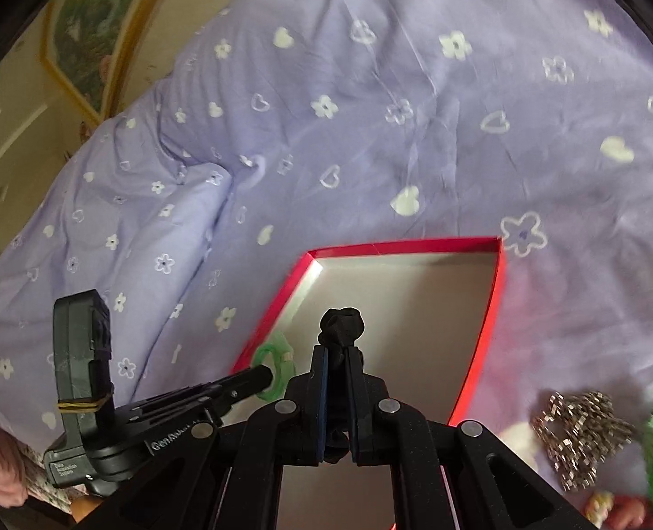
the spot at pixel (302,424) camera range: 69 millimetres
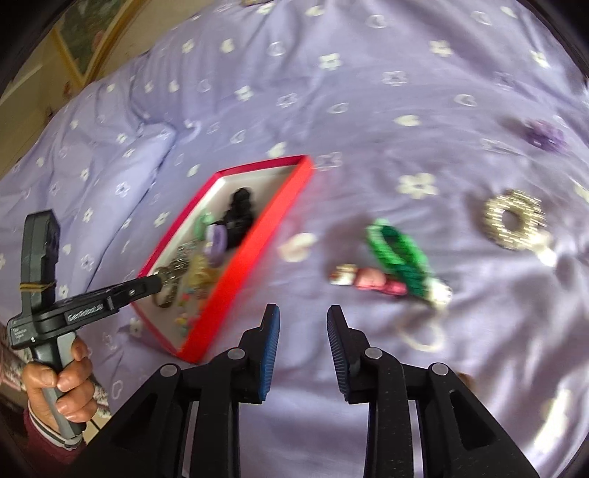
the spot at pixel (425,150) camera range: 231 millimetres
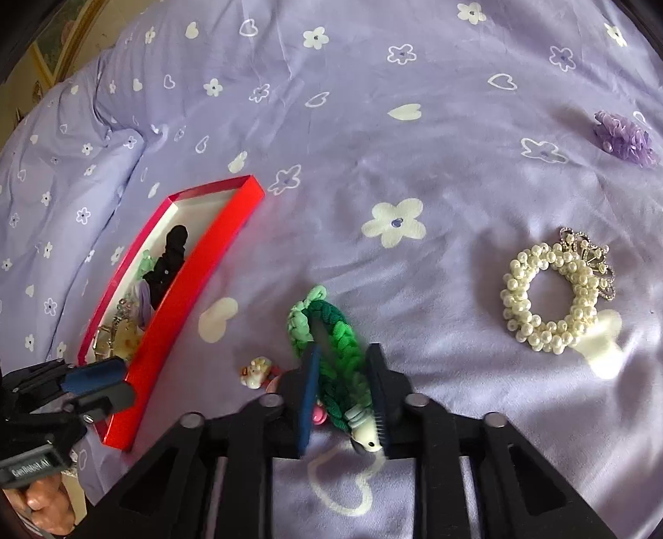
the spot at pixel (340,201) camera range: 204 millimetres
